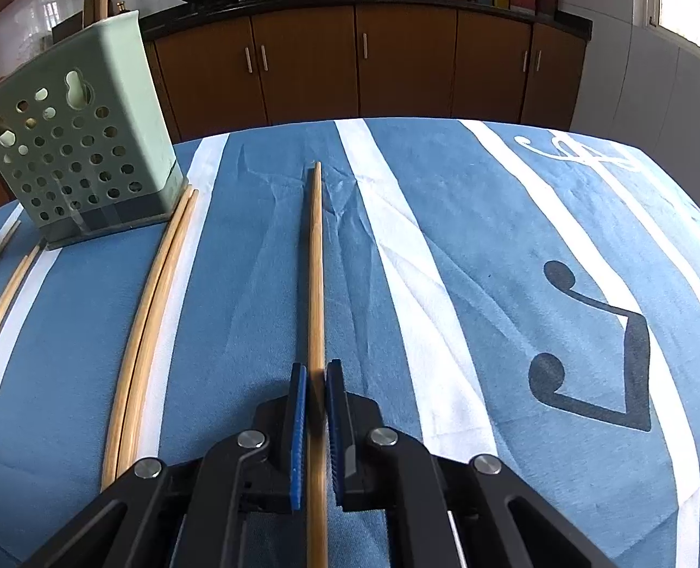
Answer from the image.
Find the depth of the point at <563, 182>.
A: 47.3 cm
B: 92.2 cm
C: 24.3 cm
C

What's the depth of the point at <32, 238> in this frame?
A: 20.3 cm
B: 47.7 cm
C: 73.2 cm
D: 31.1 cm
A

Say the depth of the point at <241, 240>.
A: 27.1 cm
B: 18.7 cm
B

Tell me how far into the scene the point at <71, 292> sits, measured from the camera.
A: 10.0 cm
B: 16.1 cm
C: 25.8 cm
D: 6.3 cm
B

